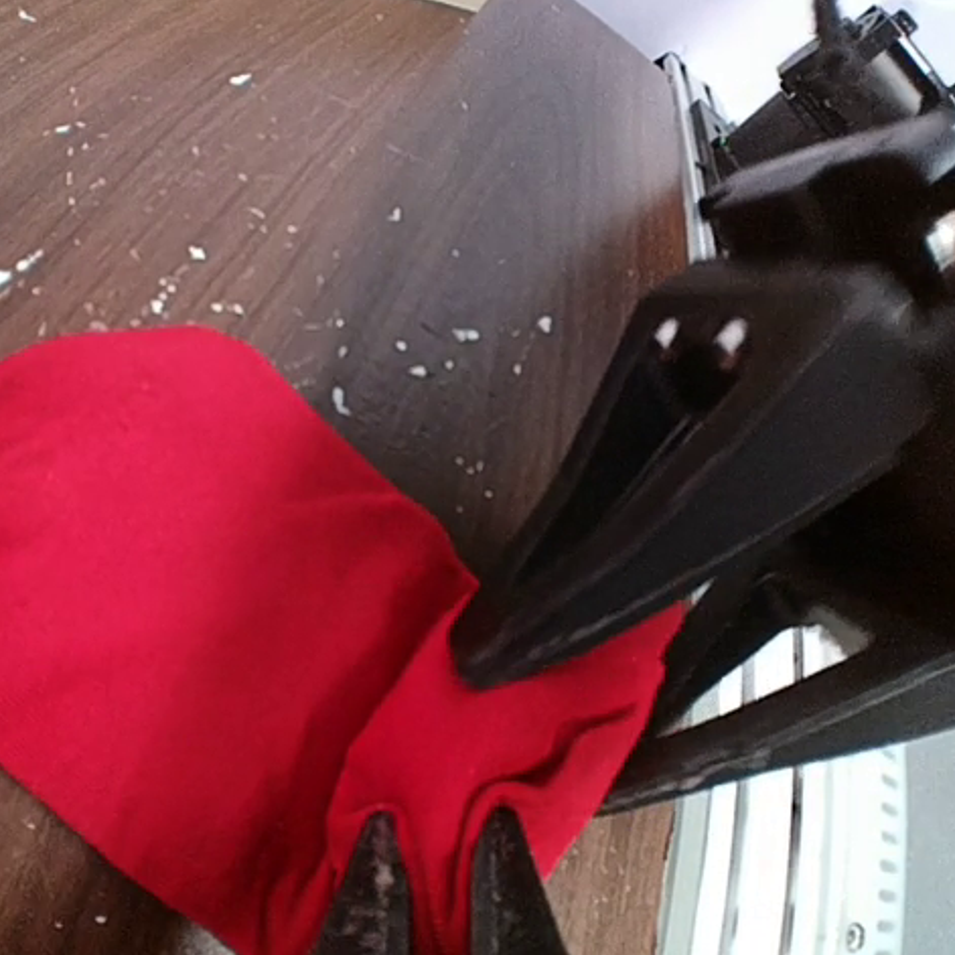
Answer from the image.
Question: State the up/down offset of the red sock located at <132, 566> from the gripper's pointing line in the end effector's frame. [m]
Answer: 0.03 up

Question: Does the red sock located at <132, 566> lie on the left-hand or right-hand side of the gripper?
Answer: left

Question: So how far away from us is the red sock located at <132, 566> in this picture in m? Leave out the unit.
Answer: 0.10

